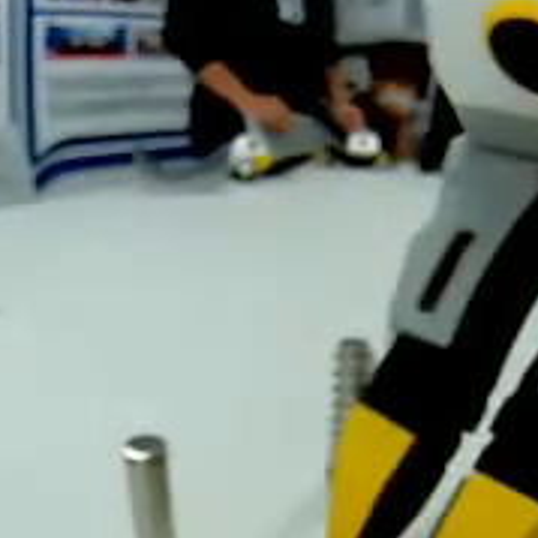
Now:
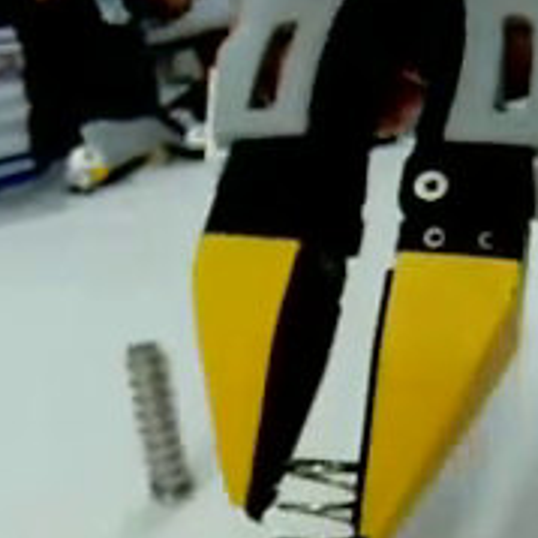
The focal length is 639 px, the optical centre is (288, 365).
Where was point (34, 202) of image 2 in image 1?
[195, 180]
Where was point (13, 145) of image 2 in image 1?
[172, 121]
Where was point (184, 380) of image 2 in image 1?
hidden
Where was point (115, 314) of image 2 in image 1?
[284, 304]
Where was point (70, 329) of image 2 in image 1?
[239, 310]
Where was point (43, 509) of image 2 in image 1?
[215, 475]
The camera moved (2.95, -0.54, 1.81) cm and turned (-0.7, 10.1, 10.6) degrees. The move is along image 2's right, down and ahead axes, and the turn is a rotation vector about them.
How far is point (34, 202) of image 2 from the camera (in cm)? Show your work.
Same point in image 1: (195, 180)
Lens distortion: too large to triangulate
Estimated depth ≈ 97.5 cm
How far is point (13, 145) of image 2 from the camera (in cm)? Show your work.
Same point in image 1: (172, 121)
Lens distortion: too large to triangulate
Estimated depth ≈ 232.5 cm
